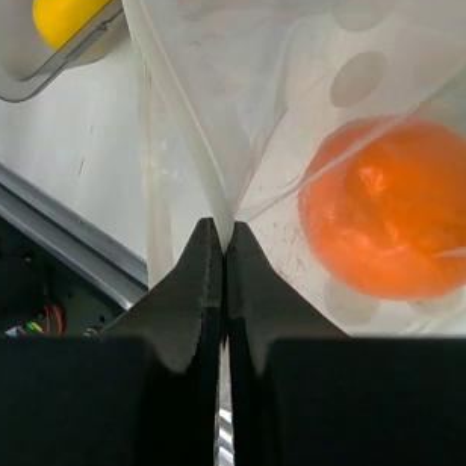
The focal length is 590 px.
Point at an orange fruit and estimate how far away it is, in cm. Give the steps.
Pixel: (401, 218)
Opposite edges: (400, 120), (400, 298)
Apparent size = 298 − 120 = 178 px
True size ≈ 8.2 cm
Depth = focal length × true size / apparent size = 590 × 8.2 / 178 = 27.2 cm
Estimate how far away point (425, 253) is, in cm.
24.9
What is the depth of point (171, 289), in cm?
9.8
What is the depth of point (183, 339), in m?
0.08
